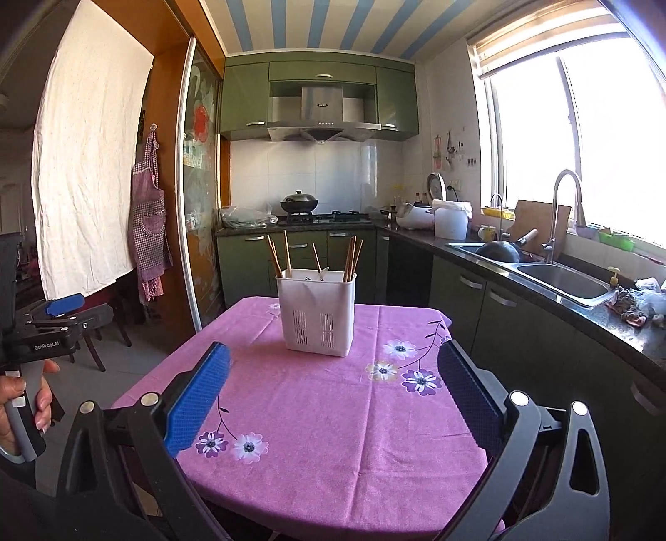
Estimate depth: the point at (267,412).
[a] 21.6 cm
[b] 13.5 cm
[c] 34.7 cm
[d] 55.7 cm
c
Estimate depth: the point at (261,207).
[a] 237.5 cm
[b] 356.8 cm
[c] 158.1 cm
a
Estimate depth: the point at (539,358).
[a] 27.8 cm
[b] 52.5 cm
b
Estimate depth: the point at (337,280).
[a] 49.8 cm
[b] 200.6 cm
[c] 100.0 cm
a
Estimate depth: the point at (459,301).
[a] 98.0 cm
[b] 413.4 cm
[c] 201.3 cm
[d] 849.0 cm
a
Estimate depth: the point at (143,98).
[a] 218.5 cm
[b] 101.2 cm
b
